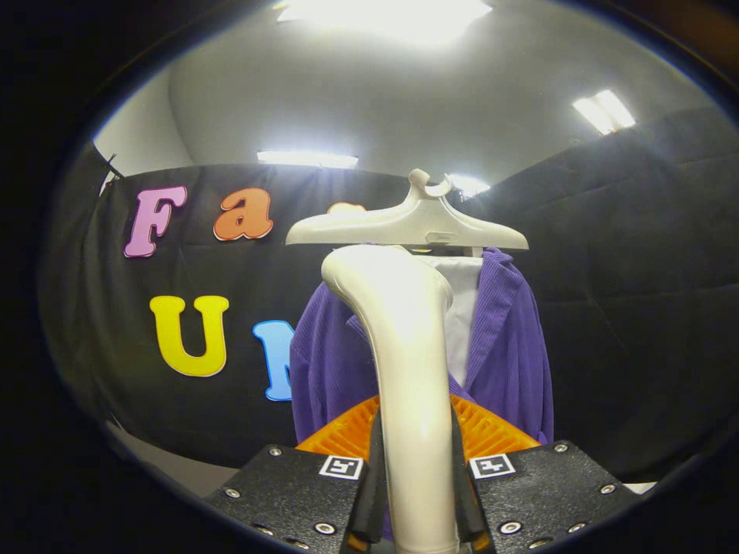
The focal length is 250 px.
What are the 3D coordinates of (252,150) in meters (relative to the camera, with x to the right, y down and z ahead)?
(-1.358, -1.577, 2.229)

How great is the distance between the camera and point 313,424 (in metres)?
0.241

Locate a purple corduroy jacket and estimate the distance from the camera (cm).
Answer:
(508,354), 28.3 cm

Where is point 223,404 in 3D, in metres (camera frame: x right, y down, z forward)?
(-0.505, 0.455, 0.619)

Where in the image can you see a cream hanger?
[408, 222]

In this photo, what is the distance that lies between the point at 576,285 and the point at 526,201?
44.8cm

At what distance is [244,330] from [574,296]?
1056 mm

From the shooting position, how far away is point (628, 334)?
0.378m

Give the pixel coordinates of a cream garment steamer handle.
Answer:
(408, 369)

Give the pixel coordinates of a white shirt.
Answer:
(463, 308)

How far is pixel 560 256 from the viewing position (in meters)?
0.657

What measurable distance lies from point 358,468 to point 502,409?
301mm

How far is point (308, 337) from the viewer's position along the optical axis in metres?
0.272

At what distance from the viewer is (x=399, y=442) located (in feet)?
0.280

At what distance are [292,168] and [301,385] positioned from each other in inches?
39.34

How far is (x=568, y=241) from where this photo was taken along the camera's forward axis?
0.627 metres

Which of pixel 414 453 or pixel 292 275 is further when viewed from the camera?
pixel 292 275

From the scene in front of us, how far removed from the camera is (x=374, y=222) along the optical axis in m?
0.330

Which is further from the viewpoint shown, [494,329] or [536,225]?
[536,225]

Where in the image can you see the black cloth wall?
[647, 293]

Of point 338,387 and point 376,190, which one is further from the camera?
point 376,190

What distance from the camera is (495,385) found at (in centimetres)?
27.0
